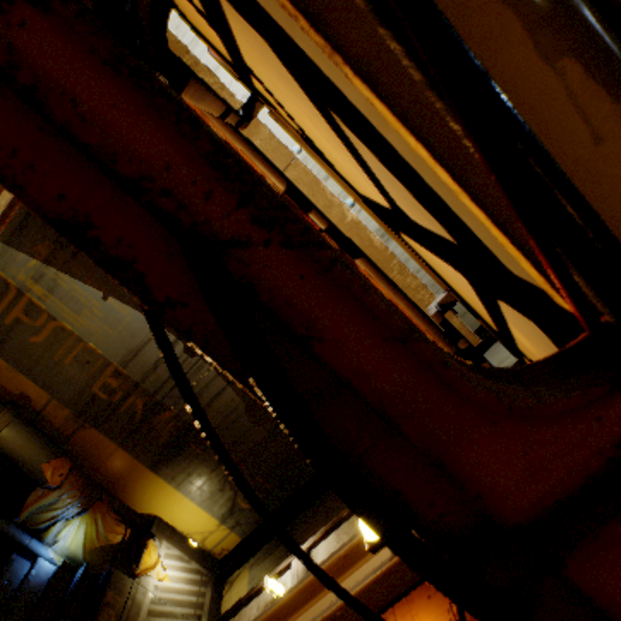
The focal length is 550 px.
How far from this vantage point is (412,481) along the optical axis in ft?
2.33

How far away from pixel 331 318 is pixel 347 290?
3 centimetres

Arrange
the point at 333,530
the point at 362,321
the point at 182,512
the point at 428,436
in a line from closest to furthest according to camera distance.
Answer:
the point at 362,321, the point at 428,436, the point at 333,530, the point at 182,512

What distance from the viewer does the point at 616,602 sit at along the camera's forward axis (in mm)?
709

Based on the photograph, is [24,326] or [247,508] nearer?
[24,326]

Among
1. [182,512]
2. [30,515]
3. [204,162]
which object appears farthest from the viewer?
[182,512]

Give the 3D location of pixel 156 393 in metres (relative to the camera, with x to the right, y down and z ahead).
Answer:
(-3.05, 1.67, 10.53)

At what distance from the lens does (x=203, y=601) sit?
10272mm

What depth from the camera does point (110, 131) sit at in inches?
20.7

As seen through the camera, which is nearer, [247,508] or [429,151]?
[429,151]

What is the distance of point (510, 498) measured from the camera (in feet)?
2.16

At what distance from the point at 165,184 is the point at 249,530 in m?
12.1

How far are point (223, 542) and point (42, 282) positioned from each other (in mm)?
6601

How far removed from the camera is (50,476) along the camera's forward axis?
9.56 m

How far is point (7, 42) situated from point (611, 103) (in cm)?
66

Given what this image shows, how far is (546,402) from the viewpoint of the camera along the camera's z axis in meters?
0.63

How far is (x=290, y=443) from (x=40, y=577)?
5.12 meters

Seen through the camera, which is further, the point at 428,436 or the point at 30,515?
the point at 30,515

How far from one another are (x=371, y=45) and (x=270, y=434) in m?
10.6

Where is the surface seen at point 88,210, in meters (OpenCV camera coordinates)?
(-0.24, -0.11, 0.60)

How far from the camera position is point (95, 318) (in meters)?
10.1

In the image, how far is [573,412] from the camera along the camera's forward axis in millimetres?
631

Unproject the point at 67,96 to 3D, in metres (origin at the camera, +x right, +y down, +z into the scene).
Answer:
(-0.23, -0.20, 0.52)
